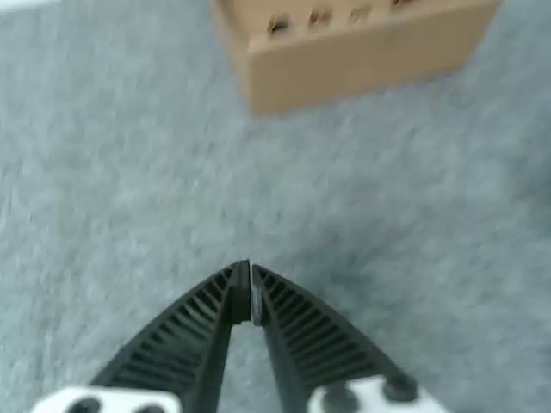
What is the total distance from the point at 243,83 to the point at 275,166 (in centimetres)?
7.6

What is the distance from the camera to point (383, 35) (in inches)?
11.12

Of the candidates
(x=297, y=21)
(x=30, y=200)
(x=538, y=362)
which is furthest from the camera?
(x=297, y=21)

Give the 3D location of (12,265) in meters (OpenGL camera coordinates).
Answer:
(-0.164, -0.037, -0.244)

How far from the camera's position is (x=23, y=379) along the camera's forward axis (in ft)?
0.690

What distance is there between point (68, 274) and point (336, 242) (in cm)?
16.7

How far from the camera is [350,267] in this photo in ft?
0.786

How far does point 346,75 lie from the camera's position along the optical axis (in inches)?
11.95

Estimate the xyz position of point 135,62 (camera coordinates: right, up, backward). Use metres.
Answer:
(-0.121, 0.126, -0.339)

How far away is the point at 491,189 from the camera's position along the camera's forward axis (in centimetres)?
26.7

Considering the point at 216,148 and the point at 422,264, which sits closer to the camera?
the point at 422,264

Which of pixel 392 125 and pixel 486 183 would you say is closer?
pixel 486 183

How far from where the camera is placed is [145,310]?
0.228 meters

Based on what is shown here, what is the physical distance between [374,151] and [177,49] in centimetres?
19.8

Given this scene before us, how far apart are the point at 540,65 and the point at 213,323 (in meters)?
0.367

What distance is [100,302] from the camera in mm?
231

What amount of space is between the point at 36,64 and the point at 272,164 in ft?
0.769

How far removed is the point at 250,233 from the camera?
252 mm

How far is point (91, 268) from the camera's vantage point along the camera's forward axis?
0.242m

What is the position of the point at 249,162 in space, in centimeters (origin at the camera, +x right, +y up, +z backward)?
(-1.8, 3.3, -28.2)

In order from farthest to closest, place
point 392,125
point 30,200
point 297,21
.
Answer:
point 297,21 → point 392,125 → point 30,200

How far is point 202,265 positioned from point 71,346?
0.084 meters

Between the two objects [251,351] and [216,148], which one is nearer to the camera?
[251,351]
